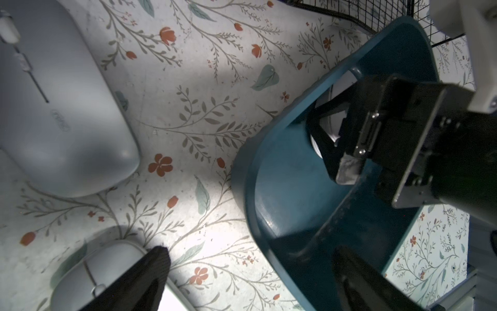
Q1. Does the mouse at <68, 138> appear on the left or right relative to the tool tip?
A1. left

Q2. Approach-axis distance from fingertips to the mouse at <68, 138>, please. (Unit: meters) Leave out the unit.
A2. 0.026

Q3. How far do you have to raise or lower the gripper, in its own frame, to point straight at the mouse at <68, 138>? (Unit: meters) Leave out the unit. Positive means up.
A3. 0.053

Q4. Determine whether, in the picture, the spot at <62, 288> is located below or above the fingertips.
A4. below

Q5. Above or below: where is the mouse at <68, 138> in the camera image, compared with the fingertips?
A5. above

